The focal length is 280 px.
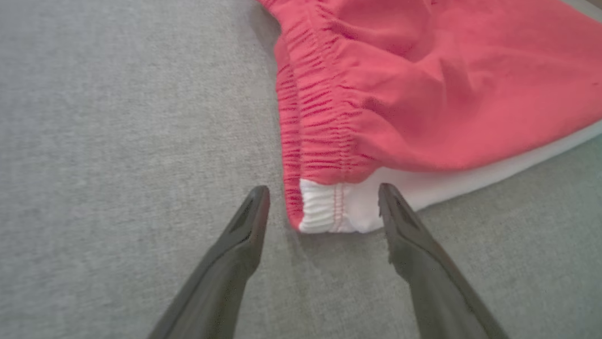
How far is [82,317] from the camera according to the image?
95mm

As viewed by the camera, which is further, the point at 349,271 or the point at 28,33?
the point at 28,33

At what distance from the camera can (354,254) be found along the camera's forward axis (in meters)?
0.12

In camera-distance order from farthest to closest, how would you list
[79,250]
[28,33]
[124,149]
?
[28,33] → [124,149] → [79,250]

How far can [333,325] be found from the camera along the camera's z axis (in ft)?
0.35

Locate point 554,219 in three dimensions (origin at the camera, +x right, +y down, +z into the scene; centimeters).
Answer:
(14.7, 2.9, 14.7)

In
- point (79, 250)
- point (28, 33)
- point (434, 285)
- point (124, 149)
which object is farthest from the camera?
point (28, 33)

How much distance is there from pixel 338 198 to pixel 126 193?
0.09m

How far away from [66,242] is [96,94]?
7.1 centimetres

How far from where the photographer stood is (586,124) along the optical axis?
150mm

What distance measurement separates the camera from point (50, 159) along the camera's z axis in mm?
117

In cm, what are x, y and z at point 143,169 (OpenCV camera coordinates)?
(-6.6, 0.0, 12.1)

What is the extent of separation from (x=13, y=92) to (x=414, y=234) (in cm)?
18.3

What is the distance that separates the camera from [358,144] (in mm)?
103

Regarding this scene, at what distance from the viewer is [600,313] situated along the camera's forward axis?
0.13 m

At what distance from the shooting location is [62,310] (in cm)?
9.4

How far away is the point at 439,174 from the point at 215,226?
0.11m

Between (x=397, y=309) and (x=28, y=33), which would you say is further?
(x=28, y=33)

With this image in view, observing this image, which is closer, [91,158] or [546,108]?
[91,158]

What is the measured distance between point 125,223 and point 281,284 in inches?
2.54

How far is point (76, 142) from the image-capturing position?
12.2 cm

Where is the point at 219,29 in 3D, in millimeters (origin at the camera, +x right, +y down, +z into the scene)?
(-50, -86, 174)

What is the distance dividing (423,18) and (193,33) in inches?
5.18
